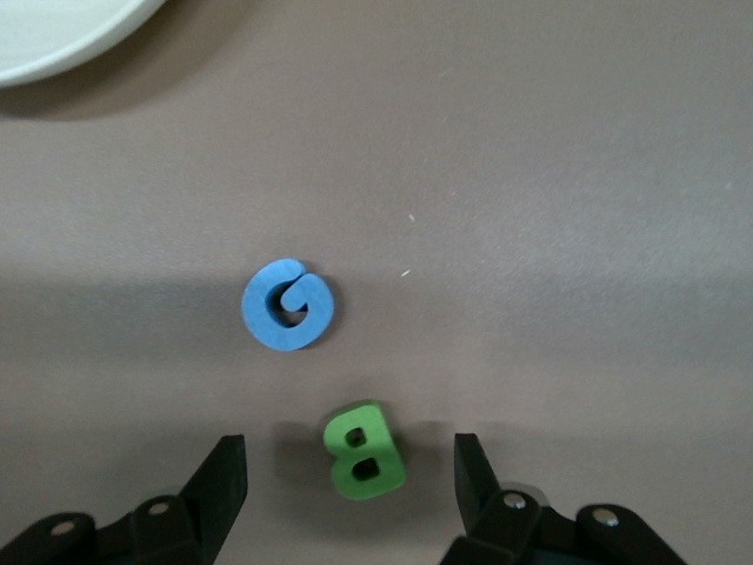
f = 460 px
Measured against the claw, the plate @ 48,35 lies left.
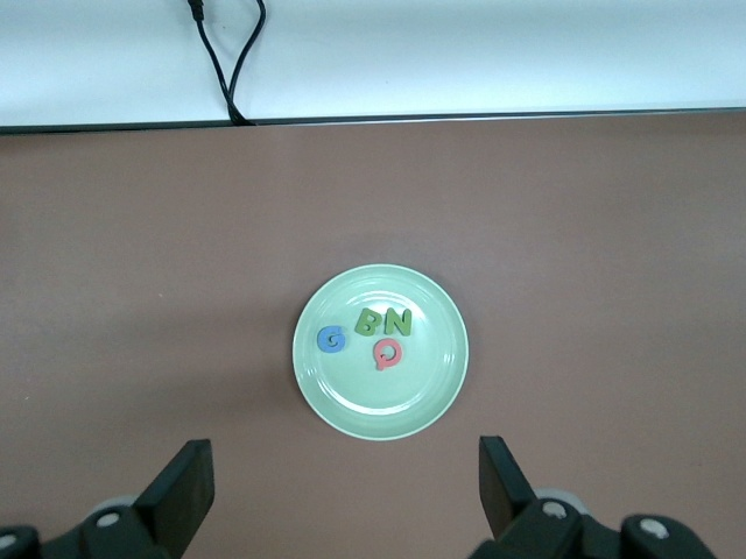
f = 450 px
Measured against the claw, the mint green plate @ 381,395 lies right.
